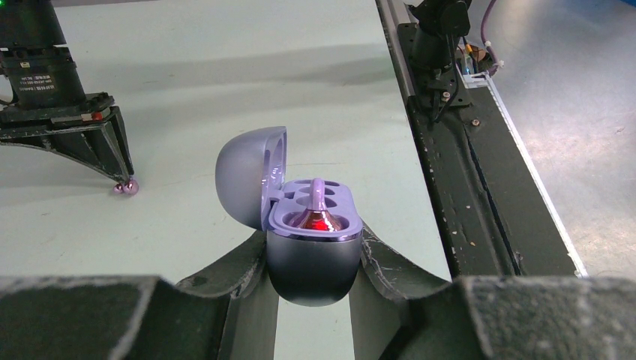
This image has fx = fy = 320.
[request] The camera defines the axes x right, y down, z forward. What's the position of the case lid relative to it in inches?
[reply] -0.8, -0.3, 4.0
